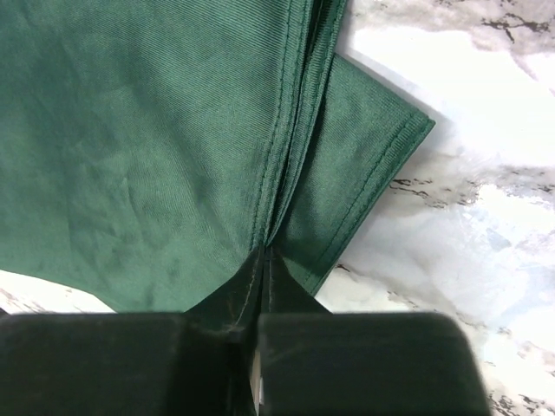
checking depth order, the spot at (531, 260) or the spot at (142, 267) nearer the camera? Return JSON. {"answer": "spot at (531, 260)"}
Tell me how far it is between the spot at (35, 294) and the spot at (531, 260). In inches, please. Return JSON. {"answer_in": 16.2}
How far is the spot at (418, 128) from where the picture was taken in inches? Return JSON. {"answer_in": 3.9}
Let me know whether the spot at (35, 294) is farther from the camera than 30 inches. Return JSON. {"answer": false}
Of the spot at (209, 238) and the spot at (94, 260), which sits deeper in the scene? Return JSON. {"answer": "spot at (94, 260)"}
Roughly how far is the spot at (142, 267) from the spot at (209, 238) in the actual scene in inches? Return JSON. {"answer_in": 2.9}
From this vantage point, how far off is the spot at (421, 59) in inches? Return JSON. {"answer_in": 3.7}
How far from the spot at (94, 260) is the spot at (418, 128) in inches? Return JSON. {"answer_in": 9.0}
